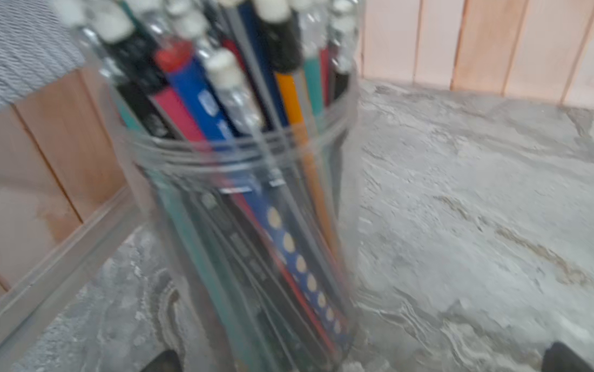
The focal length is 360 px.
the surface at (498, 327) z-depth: 203 mm
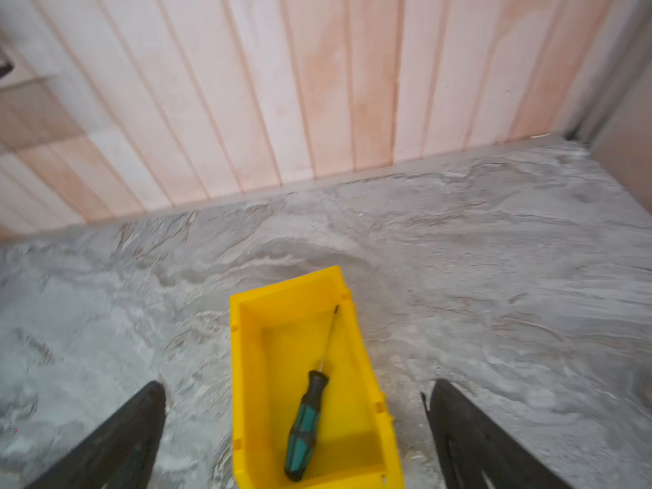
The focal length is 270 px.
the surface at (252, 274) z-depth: 385 mm
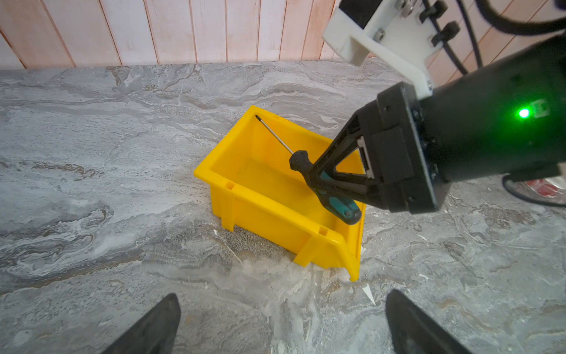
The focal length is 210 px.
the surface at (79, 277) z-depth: 187 mm
